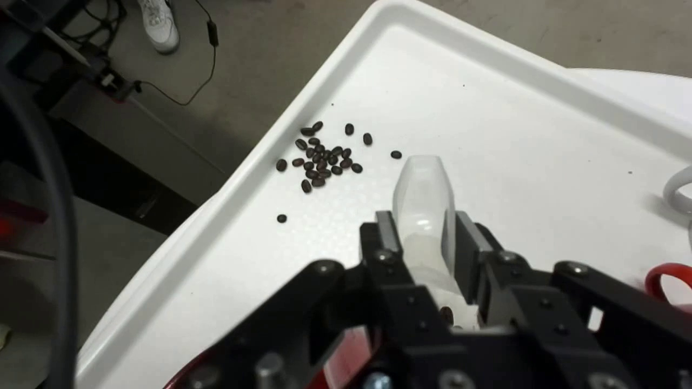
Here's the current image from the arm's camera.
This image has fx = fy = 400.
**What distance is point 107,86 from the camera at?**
39.4 cm

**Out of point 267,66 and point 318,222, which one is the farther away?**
Point 267,66

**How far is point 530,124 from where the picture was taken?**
36.4 cm

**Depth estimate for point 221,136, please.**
128.6 cm

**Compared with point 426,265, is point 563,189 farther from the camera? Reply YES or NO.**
YES

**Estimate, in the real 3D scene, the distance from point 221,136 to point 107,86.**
91.1 cm

